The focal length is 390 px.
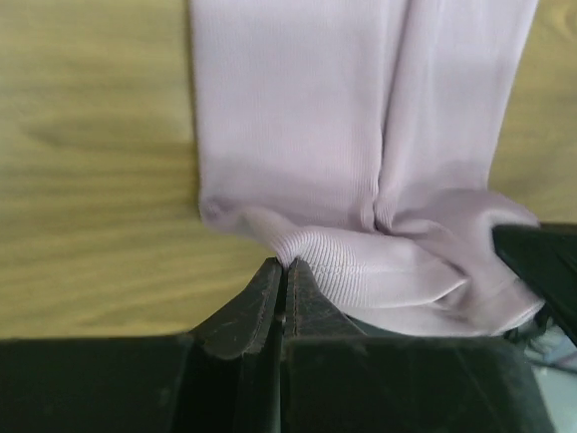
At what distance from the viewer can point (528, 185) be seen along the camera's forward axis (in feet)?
0.969

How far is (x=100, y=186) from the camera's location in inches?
6.53

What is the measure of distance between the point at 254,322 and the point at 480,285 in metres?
0.166

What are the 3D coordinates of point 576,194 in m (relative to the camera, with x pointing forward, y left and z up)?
(0.332, -0.254, 0.020)

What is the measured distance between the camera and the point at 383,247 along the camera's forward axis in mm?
199

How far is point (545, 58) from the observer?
0.796ft

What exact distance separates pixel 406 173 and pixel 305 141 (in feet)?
0.222

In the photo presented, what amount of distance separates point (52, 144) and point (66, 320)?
0.280ft

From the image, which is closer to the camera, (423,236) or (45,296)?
(45,296)

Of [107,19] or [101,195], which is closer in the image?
[107,19]

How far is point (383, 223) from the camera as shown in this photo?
0.734 feet

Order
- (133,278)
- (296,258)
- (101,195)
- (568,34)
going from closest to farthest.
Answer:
(296,258)
(101,195)
(133,278)
(568,34)

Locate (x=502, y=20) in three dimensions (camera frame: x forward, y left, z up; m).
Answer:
(0.213, -0.119, 0.109)

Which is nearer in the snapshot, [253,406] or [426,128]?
[253,406]

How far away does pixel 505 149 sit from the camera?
265mm

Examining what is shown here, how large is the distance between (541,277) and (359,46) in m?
0.151

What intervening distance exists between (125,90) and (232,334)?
11.8 cm

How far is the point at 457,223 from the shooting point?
22.0cm

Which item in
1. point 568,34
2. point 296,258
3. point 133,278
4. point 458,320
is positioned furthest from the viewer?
point 568,34

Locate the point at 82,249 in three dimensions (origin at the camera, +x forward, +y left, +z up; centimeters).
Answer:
(17.4, 9.1, -1.5)

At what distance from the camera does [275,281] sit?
117 millimetres

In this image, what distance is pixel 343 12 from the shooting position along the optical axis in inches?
6.92
